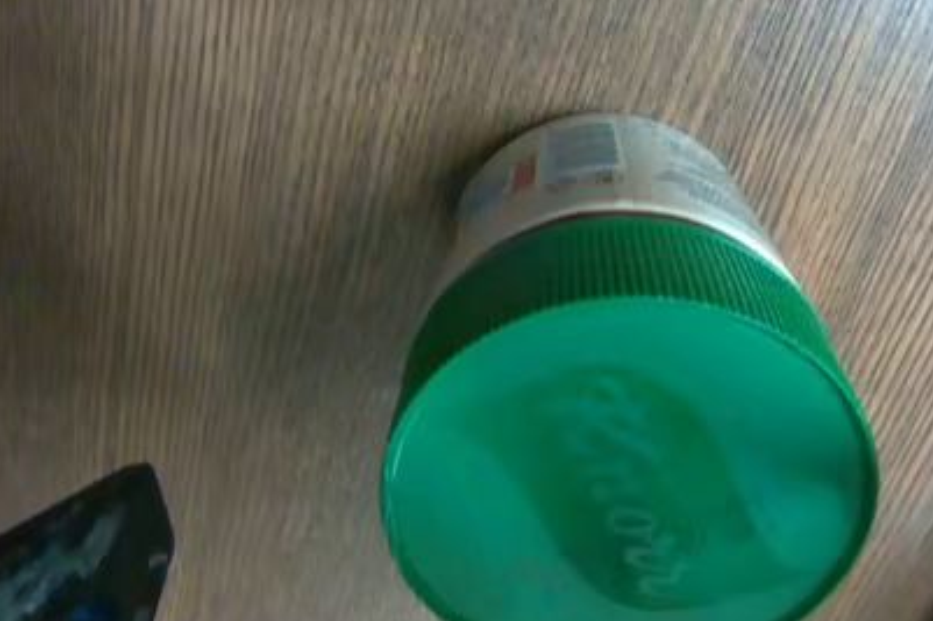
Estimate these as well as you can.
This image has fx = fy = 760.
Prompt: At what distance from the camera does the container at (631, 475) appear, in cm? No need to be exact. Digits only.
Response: 10

